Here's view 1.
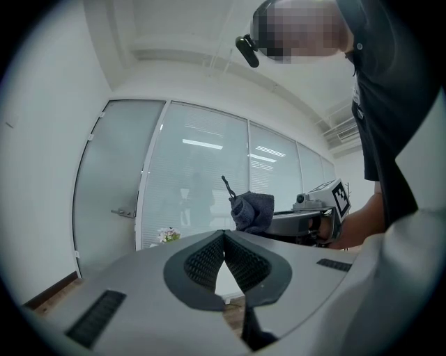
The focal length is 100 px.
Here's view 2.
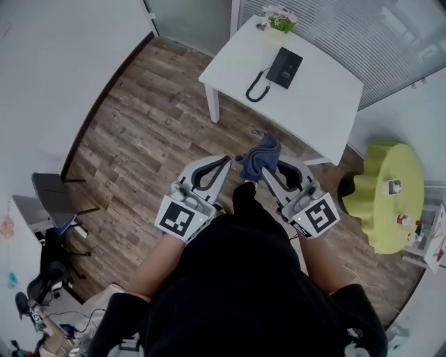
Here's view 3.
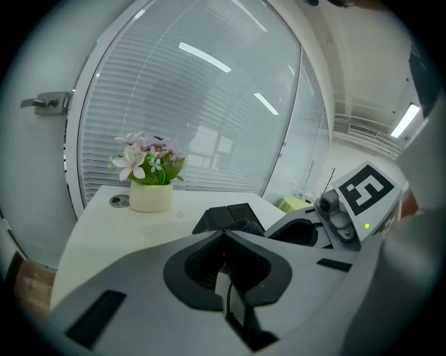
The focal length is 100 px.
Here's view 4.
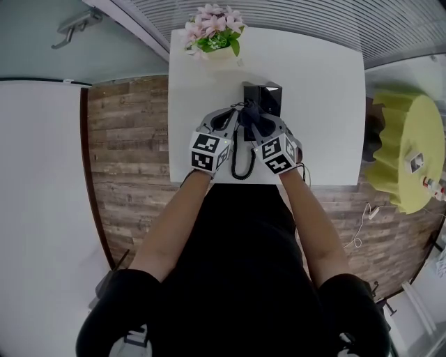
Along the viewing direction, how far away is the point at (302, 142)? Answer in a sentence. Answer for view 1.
The camera is separated from the point at (302, 142) by 165 centimetres.
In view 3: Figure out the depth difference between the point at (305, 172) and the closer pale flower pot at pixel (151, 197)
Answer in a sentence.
Relative to the pale flower pot at pixel (151, 197), the point at (305, 172) is further back by 104 centimetres.
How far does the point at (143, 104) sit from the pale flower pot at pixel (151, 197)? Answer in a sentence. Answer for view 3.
The actual distance between the pale flower pot at pixel (151, 197) and the point at (143, 104) is close to 30 centimetres.
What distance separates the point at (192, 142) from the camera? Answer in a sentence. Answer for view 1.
From the lens, the point at (192, 142) is about 104 centimetres away.
